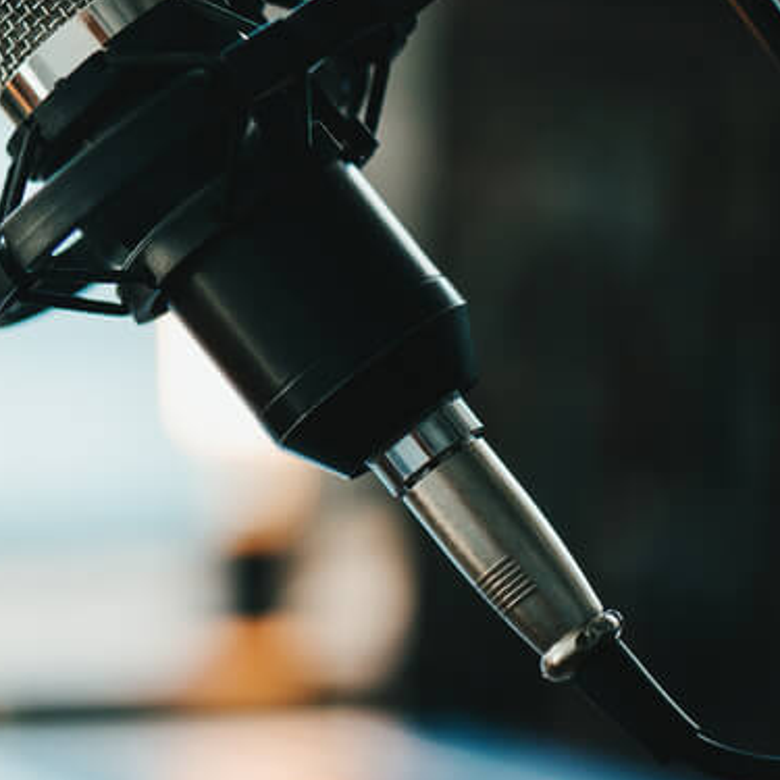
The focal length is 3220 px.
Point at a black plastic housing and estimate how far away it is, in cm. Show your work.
Pixel: (327, 319)
Edge pixels: (244, 219), (414, 419)
Span in pixels = √((414 - 244)² + (419 - 219)²) = 262 px
True span ≈ 4.9 cm
Distance = focal length · true span / span in pixels = 3220 · 4.9 / 262 = 60.2 cm
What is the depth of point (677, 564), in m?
0.891
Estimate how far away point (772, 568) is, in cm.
85.7
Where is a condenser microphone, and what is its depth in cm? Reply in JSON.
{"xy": [190, 157], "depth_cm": 59.4}
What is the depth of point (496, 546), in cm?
59.9
